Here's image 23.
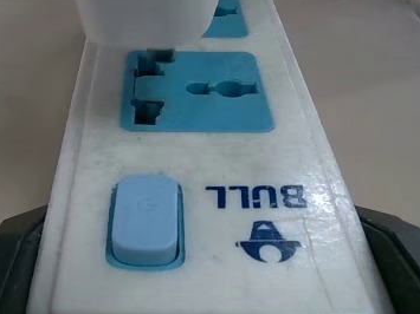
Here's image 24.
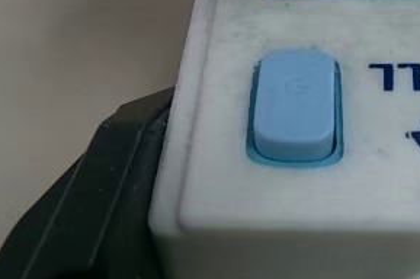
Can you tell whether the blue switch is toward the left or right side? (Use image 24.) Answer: right
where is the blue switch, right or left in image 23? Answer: left
